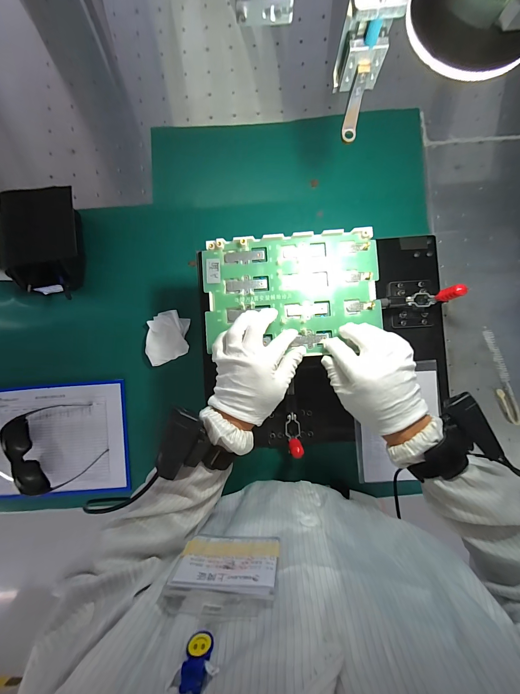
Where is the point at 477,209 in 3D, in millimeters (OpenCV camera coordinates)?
(439, -276, 561)

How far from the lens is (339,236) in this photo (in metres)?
0.40

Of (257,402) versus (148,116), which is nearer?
(257,402)

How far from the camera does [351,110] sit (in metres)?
0.35

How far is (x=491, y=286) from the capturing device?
0.55 metres

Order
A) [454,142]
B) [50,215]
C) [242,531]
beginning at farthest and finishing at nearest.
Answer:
[454,142], [50,215], [242,531]

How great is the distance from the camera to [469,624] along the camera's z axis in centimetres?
20.7

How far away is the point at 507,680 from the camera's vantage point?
17.4cm

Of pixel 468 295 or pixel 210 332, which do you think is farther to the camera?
pixel 468 295

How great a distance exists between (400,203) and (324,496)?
0.56 m

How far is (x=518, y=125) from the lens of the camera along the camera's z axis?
1127 millimetres

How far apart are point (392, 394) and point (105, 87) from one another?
32.55 inches

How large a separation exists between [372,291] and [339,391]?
0.15 metres

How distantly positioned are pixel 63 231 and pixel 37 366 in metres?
0.29

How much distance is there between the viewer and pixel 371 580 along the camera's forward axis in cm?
24.3

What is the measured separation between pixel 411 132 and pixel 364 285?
1.330 feet

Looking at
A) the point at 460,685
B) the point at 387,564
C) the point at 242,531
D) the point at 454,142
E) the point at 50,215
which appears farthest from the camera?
the point at 454,142

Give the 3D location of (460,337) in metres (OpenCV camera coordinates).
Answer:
(0.395, -0.018, 0.549)

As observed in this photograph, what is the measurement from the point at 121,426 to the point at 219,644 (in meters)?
0.45

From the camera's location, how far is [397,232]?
1.827ft

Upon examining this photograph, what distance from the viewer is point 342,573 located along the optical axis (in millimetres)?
250

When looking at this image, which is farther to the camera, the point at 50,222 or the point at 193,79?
the point at 193,79

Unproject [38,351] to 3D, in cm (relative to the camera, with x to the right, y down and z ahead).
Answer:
(-47.4, 1.0, 59.6)
